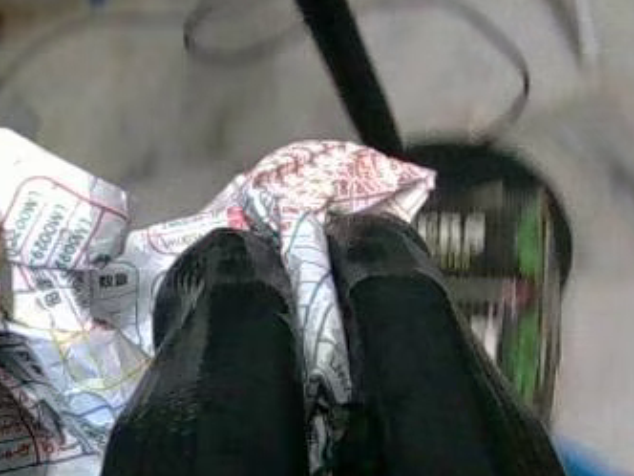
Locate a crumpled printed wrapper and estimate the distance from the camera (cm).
(16, 324), 9.0 centimetres

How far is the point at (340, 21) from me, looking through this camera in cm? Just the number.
57.5

